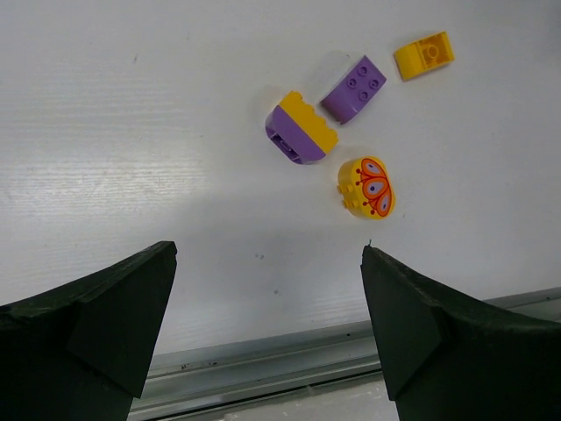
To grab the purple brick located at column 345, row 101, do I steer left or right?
For the purple brick located at column 345, row 101, it's right.
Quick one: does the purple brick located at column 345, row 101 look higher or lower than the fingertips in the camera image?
In the camera image, the purple brick located at column 345, row 101 appears higher than the fingertips.
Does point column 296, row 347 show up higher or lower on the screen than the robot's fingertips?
Point column 296, row 347 is lower in the image.
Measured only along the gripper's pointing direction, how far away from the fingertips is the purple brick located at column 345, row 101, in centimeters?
19.8 cm or so.
